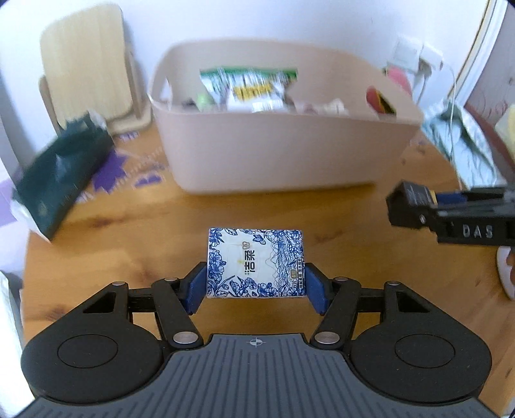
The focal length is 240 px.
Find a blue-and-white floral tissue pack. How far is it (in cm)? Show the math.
Position in the image: (256, 262)
Edges: (206, 262), (304, 263)
Apparent size = √((304 - 206)² + (263 - 262)²) = 98 px
Real size ≈ 5.7 cm
Depth = focal length × real size / apparent size = 240 × 5.7 / 98 = 14.0 cm
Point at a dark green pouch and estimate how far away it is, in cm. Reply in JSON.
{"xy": [58, 180], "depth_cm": 19.8}
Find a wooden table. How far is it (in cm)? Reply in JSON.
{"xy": [129, 238], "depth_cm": 21.5}
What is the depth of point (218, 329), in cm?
17.5
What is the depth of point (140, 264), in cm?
20.1
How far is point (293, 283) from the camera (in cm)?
13.3
